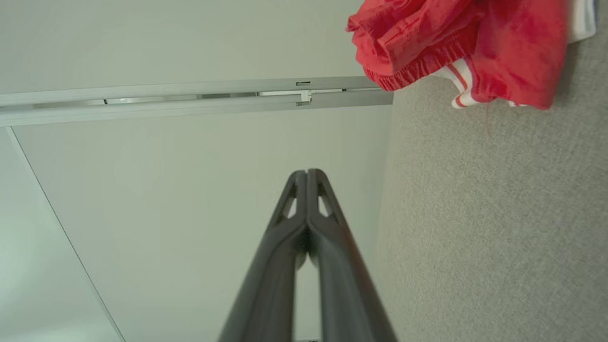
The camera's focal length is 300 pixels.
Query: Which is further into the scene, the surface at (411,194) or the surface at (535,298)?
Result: surface at (411,194)
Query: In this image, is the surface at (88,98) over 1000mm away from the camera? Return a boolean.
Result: False
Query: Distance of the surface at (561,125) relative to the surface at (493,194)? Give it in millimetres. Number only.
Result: 60
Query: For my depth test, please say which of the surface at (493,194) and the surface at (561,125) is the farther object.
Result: surface at (493,194)
